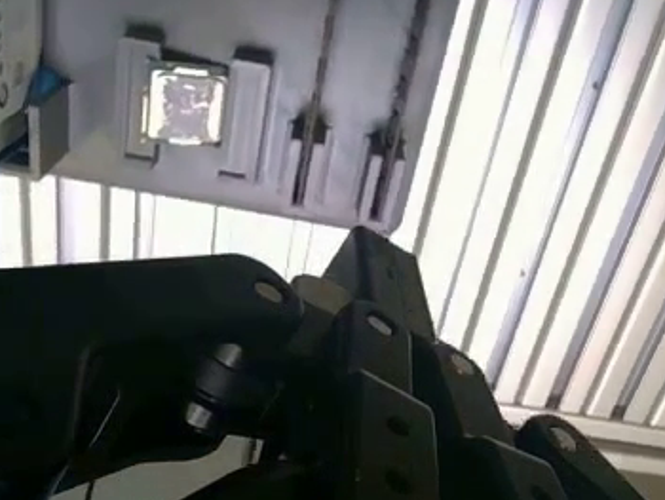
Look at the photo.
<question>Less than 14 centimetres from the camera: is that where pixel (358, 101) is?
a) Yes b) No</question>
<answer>b</answer>
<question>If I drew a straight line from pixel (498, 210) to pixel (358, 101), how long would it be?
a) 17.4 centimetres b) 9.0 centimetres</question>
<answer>b</answer>
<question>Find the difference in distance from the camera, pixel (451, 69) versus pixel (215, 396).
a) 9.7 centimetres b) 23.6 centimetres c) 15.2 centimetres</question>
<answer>b</answer>
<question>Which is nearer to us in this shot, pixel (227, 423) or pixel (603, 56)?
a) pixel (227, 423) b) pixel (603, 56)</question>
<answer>a</answer>
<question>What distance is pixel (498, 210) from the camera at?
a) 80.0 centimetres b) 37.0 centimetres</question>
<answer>b</answer>
